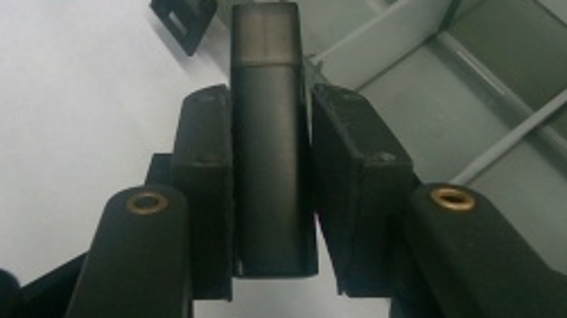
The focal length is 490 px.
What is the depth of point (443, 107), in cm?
17.1
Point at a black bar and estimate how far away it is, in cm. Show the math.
Pixel: (274, 240)
Edge pixels: (269, 5), (276, 276)
Span in pixels = √((276 − 269)² + (276 − 5)²) = 271 px
Real span ≈ 5.6 cm
Depth = focal length × real span / span in pixels = 490 × 5.6 / 271 = 10.1 cm
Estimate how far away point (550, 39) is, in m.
0.141
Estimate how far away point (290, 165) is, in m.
0.096
